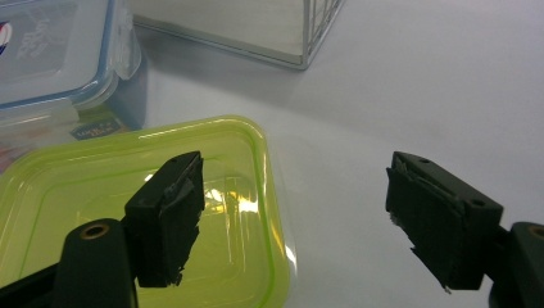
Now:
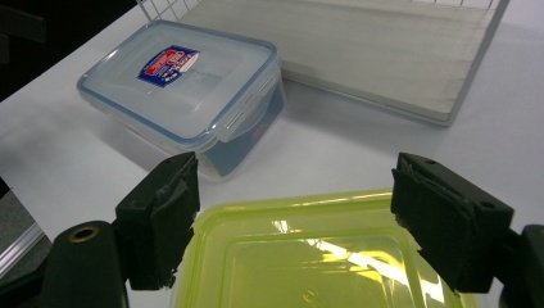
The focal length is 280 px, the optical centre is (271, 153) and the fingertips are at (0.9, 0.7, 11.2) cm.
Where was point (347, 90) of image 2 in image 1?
[210, 38]
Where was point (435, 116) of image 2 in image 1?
[290, 59]
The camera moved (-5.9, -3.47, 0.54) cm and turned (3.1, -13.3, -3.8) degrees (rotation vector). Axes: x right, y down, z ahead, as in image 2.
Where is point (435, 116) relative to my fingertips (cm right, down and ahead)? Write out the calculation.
Match in image 1: (290, 59)
Lens distortion: small
With the camera's turn undone = (290, 59) rotated by (-3.1, 13.3, 3.8) degrees = (363, 75)
Disparity in x = 363 − 435 = -72 px
Pixels from centre = 363 − 271 = 92 px
Depth = (focal length × move right − pixels from centre × move ahead) / disparity = (280 × (-5.9) − 92 × 0.54) / (-72) = (-1652 − 49.68) / (-72) = -1701.68 / (-72) = 23.6 cm
Right of the camera ≈ 14.0 cm
Down from the camera ≈ -3.2 cm
From the fingertips = (right, down, depth) − fingertips = (14.0, -3.2, 23.6) − (0.9, 0.7, 11.2) = (13.1, -3.9, 12.4) cm
Would the fingertips close on that exact spot? no
